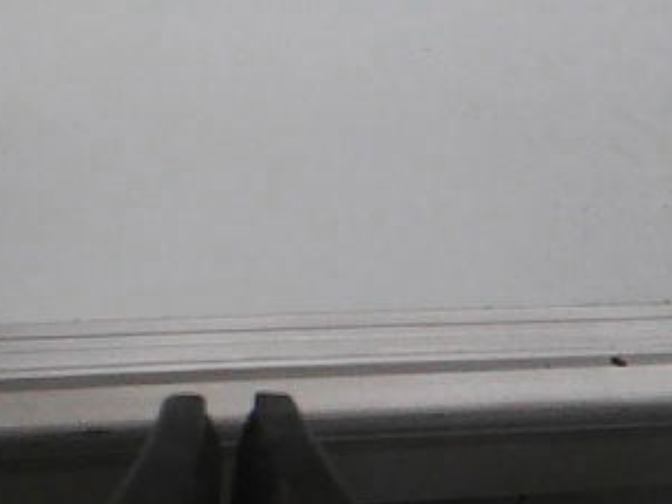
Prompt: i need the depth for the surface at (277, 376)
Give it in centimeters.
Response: Maybe 18.4 centimeters.

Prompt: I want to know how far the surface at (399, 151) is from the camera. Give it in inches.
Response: Looks like 7.9 inches.

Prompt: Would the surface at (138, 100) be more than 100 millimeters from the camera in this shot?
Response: Yes.

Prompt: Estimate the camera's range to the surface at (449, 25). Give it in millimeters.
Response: 205 millimeters or so.

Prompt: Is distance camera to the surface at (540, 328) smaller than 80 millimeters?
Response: No.

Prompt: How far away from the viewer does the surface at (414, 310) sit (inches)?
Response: It's 7.8 inches away.

